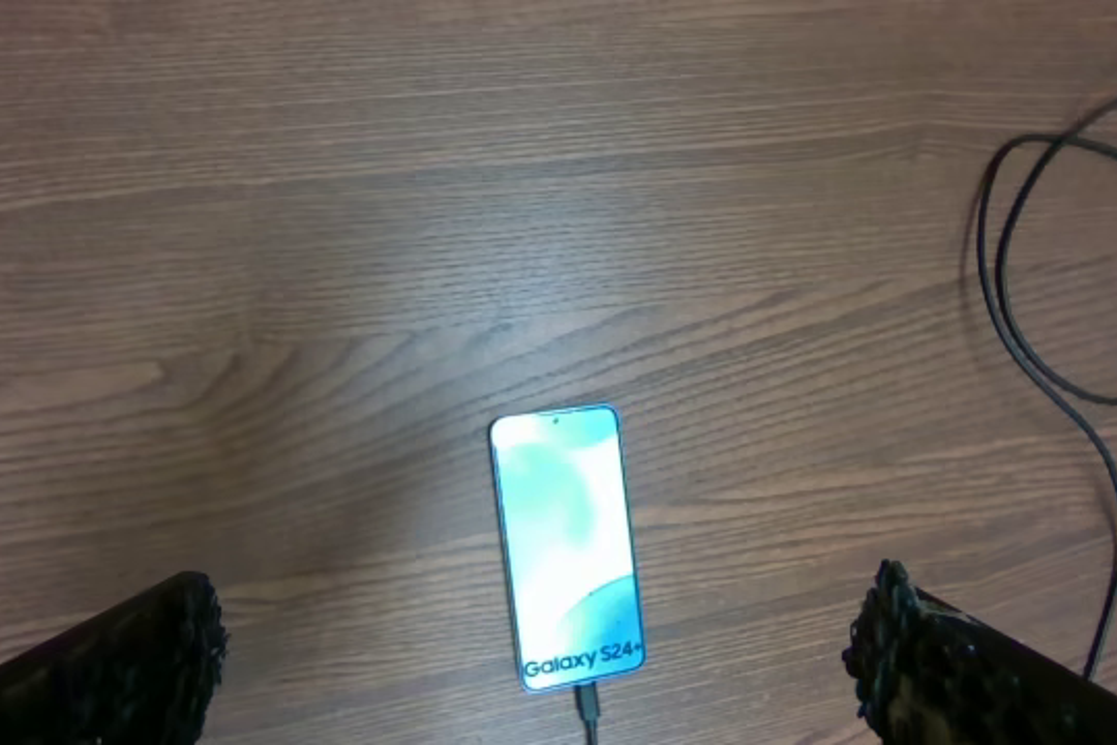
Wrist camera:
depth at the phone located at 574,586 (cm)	39.0
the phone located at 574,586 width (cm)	7.3
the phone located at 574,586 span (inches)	6.2
